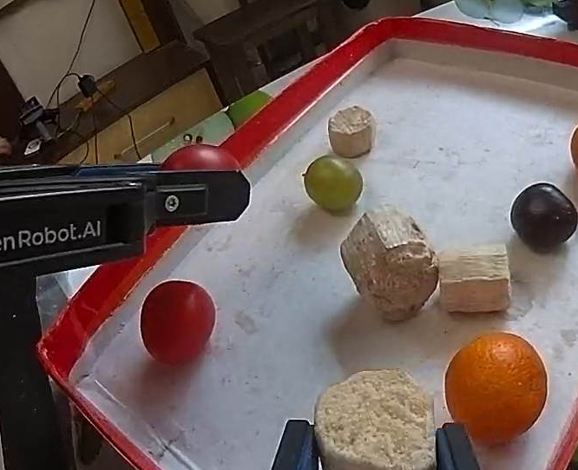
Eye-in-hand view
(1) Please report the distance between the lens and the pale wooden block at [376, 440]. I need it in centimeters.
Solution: About 11.1cm
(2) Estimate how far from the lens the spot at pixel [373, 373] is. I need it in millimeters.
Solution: About 125mm
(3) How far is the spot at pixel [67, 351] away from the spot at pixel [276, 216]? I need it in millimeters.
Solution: About 121mm
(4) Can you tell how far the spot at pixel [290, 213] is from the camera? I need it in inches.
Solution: About 10.6in
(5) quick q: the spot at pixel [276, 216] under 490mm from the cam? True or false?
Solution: True
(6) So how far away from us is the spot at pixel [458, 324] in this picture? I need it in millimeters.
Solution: About 195mm
